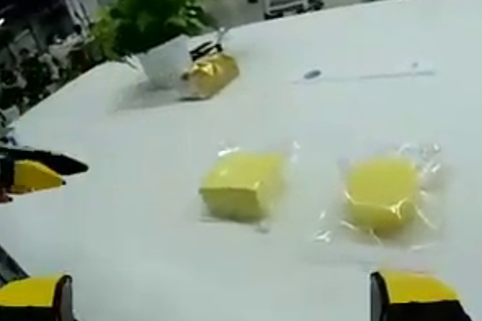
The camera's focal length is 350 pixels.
Claim one: the round yellow silicone block at (383, 185) sits left of the potted plant. Claim two: the round yellow silicone block at (383, 185) sits right of the potted plant. Which claim is false, the first claim or the second claim? -> the first claim
To push the yellow rectangular silicone block at (241, 189) closer to the potted plant, which way in the camera image should the gripper shove it, left or right? -> left
If the yellow rectangular silicone block at (241, 189) and the round yellow silicone block at (383, 185) were both pushed rightward across the camera's view, which of the yellow rectangular silicone block at (241, 189) or the round yellow silicone block at (383, 185) would be in the lead? -> the round yellow silicone block
If you crop this photo a little at a time from the top edge, which of the potted plant or the round yellow silicone block at (383, 185) gets cut off first? -> the potted plant
